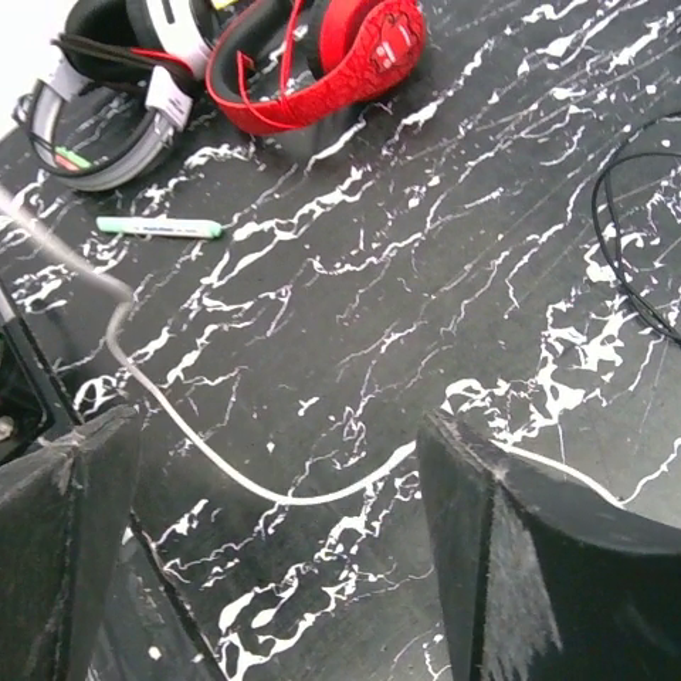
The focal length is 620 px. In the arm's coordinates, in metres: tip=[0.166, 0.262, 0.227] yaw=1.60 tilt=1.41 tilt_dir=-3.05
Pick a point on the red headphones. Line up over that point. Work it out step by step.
Red headphones: at (366, 34)
Going straight down, the gripper lands at: (435, 571)
Offset right in the picture ~ 0.007 m (as if seen from straight overhead; perspective puts the point's pixel left of the landing spot)
Offset up in the picture ~ 0.344 m
Picture right, in the arm's axes = (cos(yaw), sin(yaw)) = (cos(1.60), sin(1.60)) = (-0.029, 1.000)
Picture up, in the arm's axes = (-sin(yaw), cos(yaw)) = (-1.000, -0.029)
Move = offset right * picture right + offset up * picture up = 0.007 * (-0.029, 1.000) + 0.344 * (-1.000, -0.029) = (-0.344, -0.003) m
Goal = tip + move = (0.166, 0.262) + (-0.344, -0.003) = (-0.178, 0.259) m
Distance to move = sqrt((-0.344)**2 + (-0.003)**2) = 0.344 m
Lined up before moving (within 0.02 m)? 0.344 >= 0.02, so no
